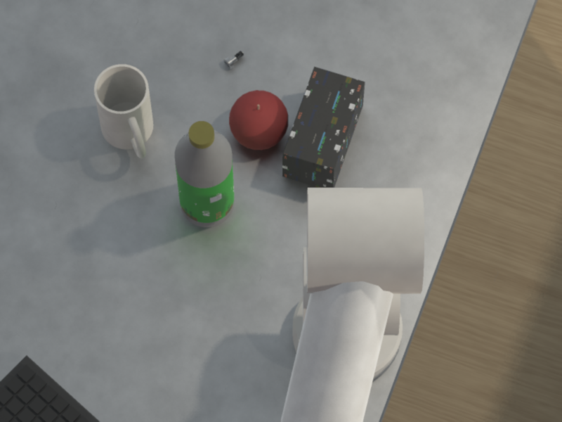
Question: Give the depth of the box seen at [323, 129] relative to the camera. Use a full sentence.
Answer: The image puts the box seen at [323, 129] at a depth of 2.73m.

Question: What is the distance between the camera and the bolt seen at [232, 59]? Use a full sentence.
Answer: The range from the camera to the bolt seen at [232, 59] is 2.84m.

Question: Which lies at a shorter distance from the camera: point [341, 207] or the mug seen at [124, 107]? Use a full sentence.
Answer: Of point [341, 207] and the mug seen at [124, 107], the camera is closer to point [341, 207].

